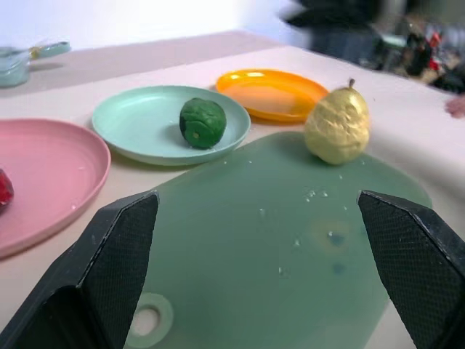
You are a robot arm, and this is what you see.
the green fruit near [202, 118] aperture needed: 5 centimeters.
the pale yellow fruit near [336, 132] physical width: 7 centimeters.
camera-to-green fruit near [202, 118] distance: 32 centimeters.
